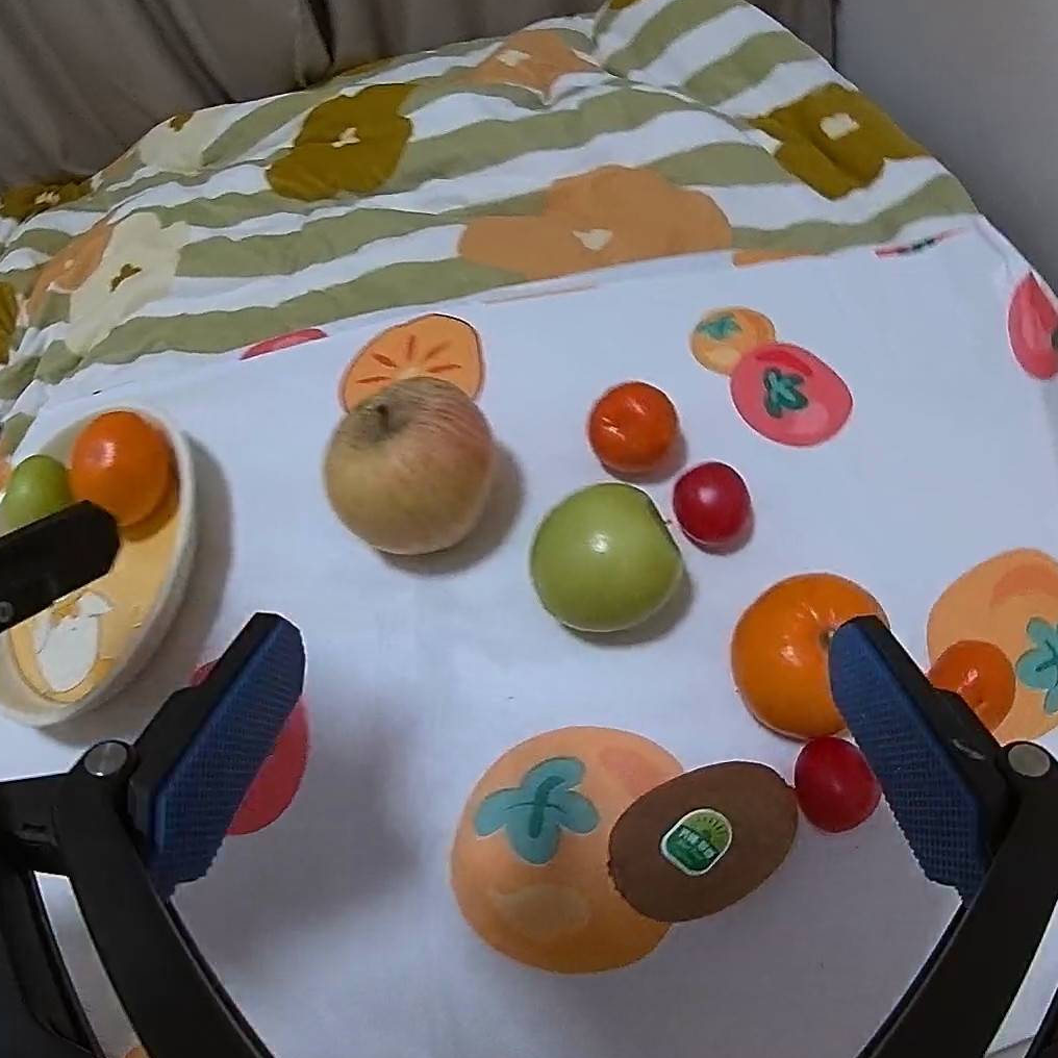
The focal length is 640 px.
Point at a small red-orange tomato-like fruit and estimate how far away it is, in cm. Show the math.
Position in the image: (633, 427)
Edge pixels: (617, 385), (651, 477)
Size in the image = sqrt((651 - 617)**2 + (477 - 385)**2) = 98 px
Physical size ~ 4.2 cm
Distance = focal length * physical size / size in the image = 640 * 4.2 / 98 = 27.4 cm
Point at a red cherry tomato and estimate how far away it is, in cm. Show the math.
Position in the image: (712, 500)
Edge pixels: (693, 467), (734, 549)
Size in the image = sqrt((734 - 693)**2 + (549 - 467)**2) = 92 px
Physical size ~ 3.7 cm
Distance = focal length * physical size / size in the image = 640 * 3.7 / 92 = 25.7 cm
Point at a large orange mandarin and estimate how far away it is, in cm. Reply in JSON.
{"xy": [797, 655], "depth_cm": 18.5}
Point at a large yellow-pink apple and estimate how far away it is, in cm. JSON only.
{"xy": [411, 477], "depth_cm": 22.8}
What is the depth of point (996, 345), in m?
0.284
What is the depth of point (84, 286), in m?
0.792
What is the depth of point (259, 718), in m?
0.090
